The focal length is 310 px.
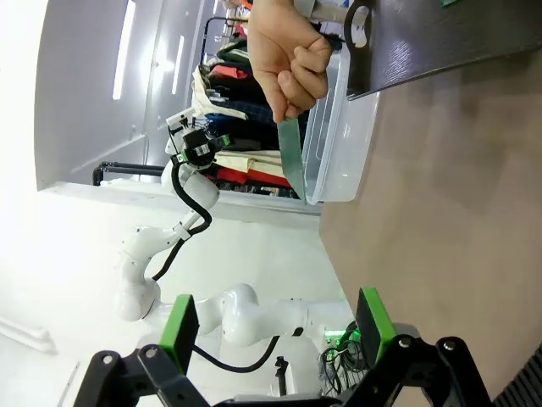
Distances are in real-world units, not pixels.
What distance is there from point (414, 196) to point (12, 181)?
2533 mm

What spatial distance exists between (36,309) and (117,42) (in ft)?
9.014

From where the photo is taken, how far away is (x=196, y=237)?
6.413 ft

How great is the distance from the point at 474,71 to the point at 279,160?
63.71 inches

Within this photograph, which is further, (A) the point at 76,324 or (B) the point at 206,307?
(A) the point at 76,324

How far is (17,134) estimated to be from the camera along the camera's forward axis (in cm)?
157.2

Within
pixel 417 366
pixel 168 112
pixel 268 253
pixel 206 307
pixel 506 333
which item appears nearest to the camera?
pixel 417 366

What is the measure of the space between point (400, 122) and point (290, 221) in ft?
5.052

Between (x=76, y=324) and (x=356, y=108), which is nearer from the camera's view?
(x=356, y=108)

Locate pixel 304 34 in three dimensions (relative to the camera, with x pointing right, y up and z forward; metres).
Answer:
(0.036, 0.190, 0.291)

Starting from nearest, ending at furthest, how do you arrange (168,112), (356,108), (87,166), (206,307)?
1. (356,108)
2. (206,307)
3. (87,166)
4. (168,112)

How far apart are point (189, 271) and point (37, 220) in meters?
1.272

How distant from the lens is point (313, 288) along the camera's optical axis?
2098 mm

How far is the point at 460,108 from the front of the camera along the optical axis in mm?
328

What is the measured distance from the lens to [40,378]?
2.056 m

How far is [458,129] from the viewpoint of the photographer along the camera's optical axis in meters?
0.332

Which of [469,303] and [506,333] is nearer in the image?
[506,333]

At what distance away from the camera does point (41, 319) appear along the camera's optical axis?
2.228 m

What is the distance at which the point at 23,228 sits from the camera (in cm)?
185.5

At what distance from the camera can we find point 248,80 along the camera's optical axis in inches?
65.33

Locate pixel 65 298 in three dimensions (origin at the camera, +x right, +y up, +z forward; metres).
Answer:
(-1.762, -0.751, 2.122)

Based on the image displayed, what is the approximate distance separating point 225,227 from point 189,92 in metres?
4.967

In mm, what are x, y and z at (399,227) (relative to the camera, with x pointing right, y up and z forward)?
(209, -28, 467)
